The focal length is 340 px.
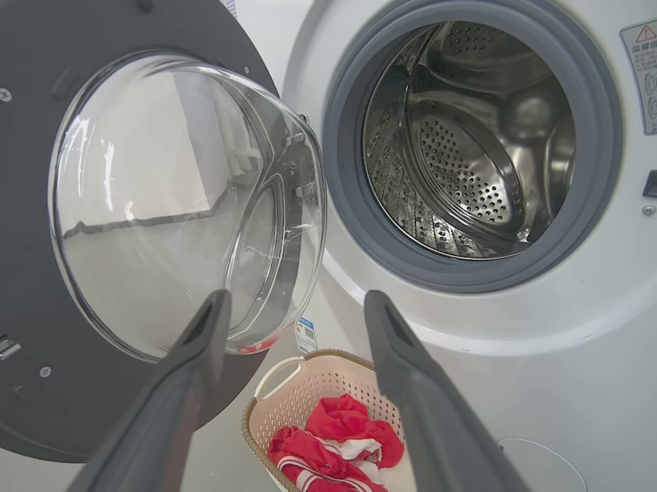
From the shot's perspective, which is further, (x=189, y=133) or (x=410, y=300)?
(x=410, y=300)

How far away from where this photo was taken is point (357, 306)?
536 mm

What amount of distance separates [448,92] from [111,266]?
0.618 meters

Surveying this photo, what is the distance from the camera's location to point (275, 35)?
1.374ft

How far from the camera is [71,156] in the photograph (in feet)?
0.641

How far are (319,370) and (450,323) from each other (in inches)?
9.55

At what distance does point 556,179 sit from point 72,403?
70.7 centimetres

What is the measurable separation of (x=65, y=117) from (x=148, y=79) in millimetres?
66

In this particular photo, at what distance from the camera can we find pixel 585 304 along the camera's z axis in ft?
1.123

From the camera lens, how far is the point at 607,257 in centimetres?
31.7

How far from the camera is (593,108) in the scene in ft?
0.913

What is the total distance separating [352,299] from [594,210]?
0.321m

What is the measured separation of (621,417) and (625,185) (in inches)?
8.97

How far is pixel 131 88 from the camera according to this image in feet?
0.724

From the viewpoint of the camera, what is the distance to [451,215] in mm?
725

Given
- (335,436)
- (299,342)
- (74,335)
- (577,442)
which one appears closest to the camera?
(74,335)

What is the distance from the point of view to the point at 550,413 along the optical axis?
39.5 cm

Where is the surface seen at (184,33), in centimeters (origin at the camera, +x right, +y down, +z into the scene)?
(-12.4, -18.5, 27.1)

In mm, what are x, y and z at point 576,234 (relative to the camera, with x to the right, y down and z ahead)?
(221, -10, 323)

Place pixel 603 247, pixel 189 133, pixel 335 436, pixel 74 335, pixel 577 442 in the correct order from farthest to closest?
pixel 335 436 > pixel 577 442 > pixel 603 247 > pixel 189 133 > pixel 74 335

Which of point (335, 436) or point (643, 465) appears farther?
point (335, 436)

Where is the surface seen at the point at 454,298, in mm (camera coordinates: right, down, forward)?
(156, 66, 443)

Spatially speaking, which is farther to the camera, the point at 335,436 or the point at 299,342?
the point at 299,342
